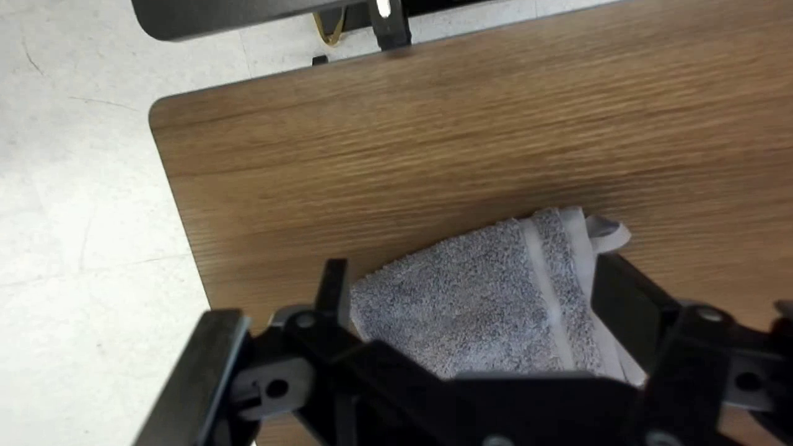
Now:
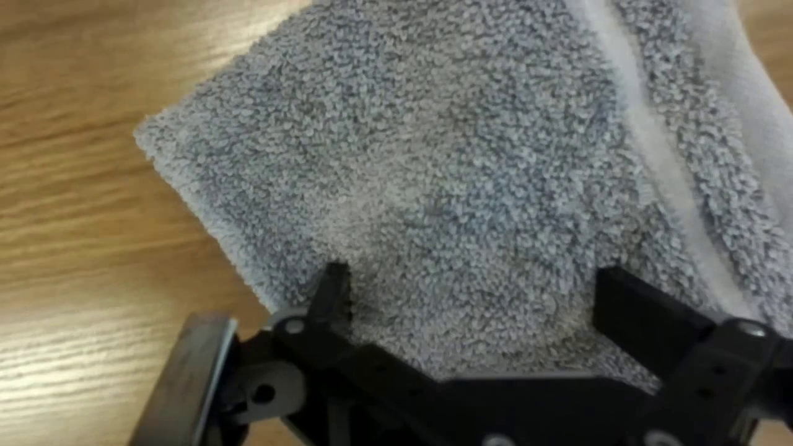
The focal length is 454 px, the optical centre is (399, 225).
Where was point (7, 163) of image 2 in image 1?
[320, 167]
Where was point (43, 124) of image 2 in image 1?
[342, 147]
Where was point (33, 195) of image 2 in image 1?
[334, 184]
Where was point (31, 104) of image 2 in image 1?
[336, 136]
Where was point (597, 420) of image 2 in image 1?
on the gripper
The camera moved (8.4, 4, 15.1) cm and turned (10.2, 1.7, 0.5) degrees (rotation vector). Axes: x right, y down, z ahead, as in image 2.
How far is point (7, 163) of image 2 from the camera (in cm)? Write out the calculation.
In image 1: (320, 167)
Lens distortion: small
Corrected for the turn = (320, 167) rotated by (-10.2, -1.7, -0.5) degrees = (306, 249)
Shift in x = 306 - 7 = 299 px
Pixels from centre = 306 - 399 = -93 px
Depth = (focal length × move right - pixels from centre × move ahead) / shift = (454 × 8.4 - (-93) × 15.1) / 299 = (3813.6 - (-1404.3)) / 299 = 5217.9 / 299 = 17.5 cm
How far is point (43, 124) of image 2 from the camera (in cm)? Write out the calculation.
In image 1: (342, 147)
Lens distortion: small
Corrected for the turn = (342, 147) rotated by (-10.2, -1.7, -0.5) degrees = (329, 229)
Shift in x = 329 - 43 = 286 px
Pixels from centre = 329 - 399 = -70 px
Depth = (focal length × move right - pixels from centre × move ahead) / shift = (454 × 8.4 - (-70) × 15.1) / 286 = (3813.6 - (-1057)) / 286 = 4870.6 / 286 = 17.0 cm
